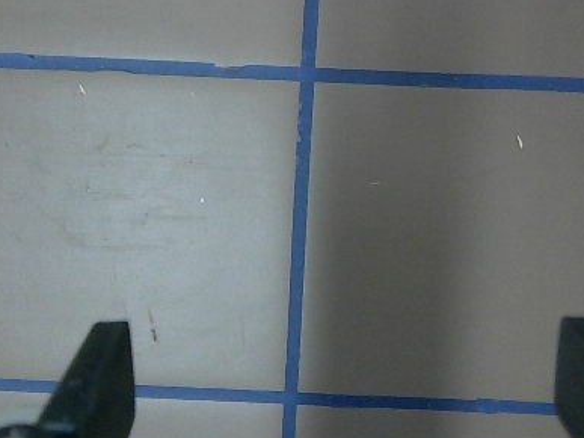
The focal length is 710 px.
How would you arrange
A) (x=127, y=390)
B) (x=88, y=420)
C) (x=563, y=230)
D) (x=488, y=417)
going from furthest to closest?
(x=488, y=417) → (x=563, y=230) → (x=127, y=390) → (x=88, y=420)

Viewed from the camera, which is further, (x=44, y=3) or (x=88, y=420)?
(x=44, y=3)

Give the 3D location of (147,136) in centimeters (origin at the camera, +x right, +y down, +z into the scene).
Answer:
(-10.0, -5.7, 48.2)

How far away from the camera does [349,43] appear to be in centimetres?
46.5

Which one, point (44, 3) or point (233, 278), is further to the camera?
point (233, 278)

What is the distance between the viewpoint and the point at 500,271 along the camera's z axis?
50.3 cm

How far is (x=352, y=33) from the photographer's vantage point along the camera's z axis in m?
0.46

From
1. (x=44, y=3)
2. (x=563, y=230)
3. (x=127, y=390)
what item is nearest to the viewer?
(x=127, y=390)

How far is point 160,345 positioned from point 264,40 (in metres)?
0.23

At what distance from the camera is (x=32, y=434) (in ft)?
0.35

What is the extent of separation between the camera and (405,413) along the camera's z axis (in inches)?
20.89

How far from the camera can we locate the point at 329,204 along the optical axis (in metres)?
0.49

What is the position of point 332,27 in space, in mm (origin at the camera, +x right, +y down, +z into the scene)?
(27, -127, 463)

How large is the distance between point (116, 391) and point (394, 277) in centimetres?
38.5

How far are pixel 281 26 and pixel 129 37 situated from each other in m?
0.10

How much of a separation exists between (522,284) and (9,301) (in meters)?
0.37

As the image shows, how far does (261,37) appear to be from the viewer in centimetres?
46.5

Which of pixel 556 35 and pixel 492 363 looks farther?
pixel 492 363

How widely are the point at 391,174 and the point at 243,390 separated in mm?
192

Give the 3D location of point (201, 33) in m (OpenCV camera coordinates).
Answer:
(-0.061, -0.124, 0.464)

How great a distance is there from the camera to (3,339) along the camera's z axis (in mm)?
521

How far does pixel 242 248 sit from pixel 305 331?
7.6cm

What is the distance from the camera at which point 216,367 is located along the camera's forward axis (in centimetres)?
52.4
